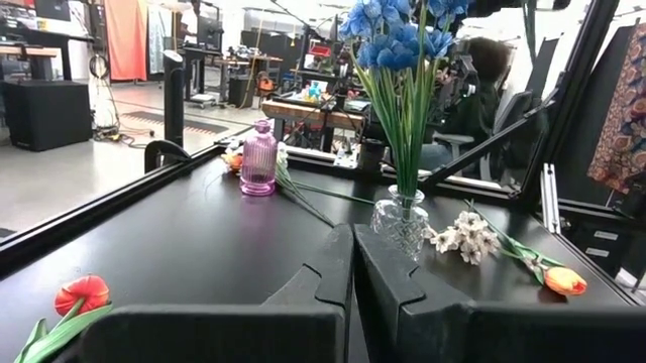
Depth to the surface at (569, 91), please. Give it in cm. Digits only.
64.9
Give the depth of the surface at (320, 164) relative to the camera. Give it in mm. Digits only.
779
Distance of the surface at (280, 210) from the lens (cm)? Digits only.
54.6
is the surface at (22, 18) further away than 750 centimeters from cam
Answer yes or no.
No.
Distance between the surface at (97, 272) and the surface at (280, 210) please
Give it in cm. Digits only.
26.7
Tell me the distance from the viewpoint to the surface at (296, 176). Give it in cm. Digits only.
71.2
